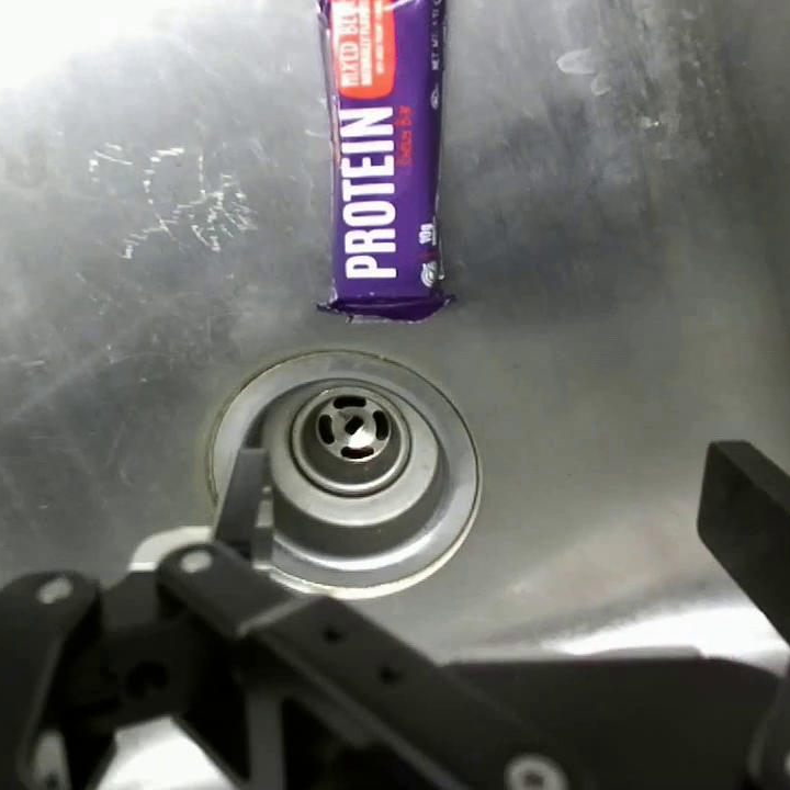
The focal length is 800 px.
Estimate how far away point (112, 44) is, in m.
0.28
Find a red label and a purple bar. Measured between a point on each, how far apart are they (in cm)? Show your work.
Red label: at (364, 80), depth ≈ 25.7 cm
Purple bar: at (384, 34), depth ≈ 25.2 cm
Offset across the image ≈ 1.4 cm
Depth offset = 25.7 − 25.2 = 0.5 cm
Total distance = √(offset across the image² + depth offset²) = √(1.4² + 0.5²) = 1.5 cm
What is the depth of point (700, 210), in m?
0.28
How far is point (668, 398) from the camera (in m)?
0.31
